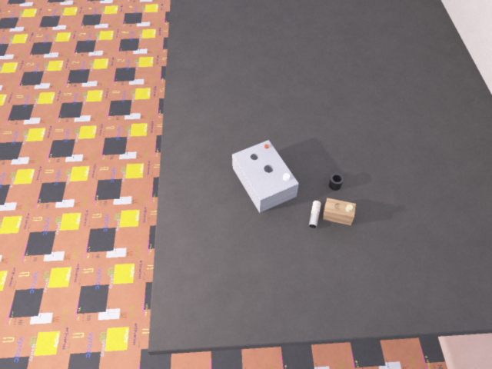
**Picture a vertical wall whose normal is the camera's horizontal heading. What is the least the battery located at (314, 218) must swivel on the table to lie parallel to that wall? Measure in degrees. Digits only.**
76

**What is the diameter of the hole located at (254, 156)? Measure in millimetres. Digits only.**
20

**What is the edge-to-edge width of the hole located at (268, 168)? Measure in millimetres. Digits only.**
24

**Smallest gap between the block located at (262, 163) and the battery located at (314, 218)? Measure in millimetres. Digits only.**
44

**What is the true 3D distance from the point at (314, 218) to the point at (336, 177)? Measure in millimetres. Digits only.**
131

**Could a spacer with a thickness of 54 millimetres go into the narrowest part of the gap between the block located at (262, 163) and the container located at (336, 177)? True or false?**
True.

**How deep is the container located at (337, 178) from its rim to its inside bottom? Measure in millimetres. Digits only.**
26

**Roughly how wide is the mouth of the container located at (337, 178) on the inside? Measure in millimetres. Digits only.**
22

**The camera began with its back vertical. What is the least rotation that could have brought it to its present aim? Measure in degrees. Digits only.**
56

